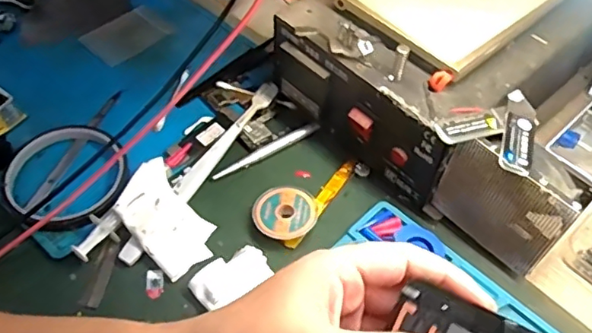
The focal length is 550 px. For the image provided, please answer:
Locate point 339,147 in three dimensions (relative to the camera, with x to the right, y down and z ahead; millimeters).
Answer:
(35, -15, 438)

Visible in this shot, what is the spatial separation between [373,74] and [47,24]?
33.2 centimetres

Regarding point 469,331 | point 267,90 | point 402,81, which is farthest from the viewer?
point 267,90

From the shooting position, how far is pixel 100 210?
1.259 ft

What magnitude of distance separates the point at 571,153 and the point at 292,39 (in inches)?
9.51

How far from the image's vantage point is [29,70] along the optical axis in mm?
483

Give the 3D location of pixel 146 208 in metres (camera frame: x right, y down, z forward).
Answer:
(-0.105, 0.030, 0.386)

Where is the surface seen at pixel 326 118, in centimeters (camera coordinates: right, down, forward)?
(2.3, -3.7, 42.6)

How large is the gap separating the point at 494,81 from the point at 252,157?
185 mm

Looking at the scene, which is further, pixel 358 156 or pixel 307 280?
pixel 358 156

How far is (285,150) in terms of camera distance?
437mm

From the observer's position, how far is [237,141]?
0.431 meters

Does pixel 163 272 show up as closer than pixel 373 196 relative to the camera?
Yes

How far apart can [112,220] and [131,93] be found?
13.5 centimetres

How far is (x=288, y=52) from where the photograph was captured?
0.412m

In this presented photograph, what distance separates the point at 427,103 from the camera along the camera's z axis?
35.6 centimetres

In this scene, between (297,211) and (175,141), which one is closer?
(297,211)

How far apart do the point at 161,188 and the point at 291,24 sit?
0.151 m

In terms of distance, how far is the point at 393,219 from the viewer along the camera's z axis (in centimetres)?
39.2

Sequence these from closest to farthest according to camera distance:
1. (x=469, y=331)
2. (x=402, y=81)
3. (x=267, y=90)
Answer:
1. (x=469, y=331)
2. (x=402, y=81)
3. (x=267, y=90)

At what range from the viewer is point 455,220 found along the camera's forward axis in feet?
1.290

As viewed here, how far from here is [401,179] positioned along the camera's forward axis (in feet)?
1.301

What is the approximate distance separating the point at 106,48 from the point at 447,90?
0.308 m
